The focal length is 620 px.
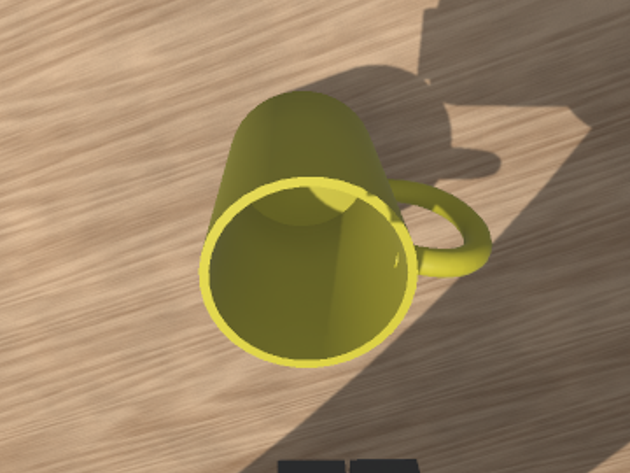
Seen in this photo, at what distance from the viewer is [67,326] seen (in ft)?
1.061

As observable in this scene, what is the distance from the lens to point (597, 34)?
0.881ft

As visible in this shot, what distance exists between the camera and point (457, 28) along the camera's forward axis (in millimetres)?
265

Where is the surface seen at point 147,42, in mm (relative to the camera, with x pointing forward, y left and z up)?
(262, 72, 83)

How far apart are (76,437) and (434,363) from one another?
20.9 cm

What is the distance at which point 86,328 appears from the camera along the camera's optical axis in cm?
32.4

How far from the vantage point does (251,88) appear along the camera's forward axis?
0.273 m

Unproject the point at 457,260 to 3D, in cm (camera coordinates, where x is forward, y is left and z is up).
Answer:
(20.8, -4.7, -0.8)

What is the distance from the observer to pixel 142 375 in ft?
1.112

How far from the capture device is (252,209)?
11.40 inches

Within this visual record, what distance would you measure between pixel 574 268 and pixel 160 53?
227 millimetres

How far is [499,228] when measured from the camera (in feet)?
1.009

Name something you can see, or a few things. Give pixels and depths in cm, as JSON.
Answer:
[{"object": "mug", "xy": [319, 242], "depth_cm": 28.1}]
